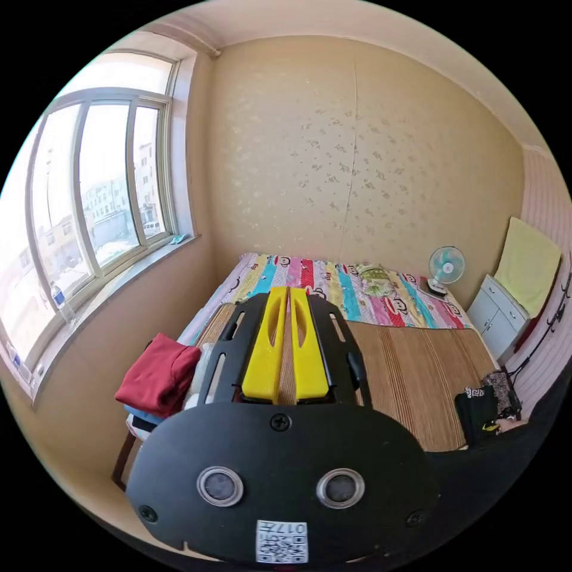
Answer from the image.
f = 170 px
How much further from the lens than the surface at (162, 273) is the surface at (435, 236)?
Roughly 0.24 m.
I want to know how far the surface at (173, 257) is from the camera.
Roughly 1.15 m.
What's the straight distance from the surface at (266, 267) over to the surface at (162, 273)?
Roughly 0.89 m.
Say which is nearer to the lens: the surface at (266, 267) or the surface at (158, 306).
The surface at (158, 306).
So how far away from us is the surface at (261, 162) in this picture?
Roughly 1.22 m.
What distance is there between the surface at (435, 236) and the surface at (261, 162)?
Roughly 1.88 m.
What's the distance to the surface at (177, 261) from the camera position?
Roughly 1.21 m.
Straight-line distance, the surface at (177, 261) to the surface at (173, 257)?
Roughly 0.07 m.
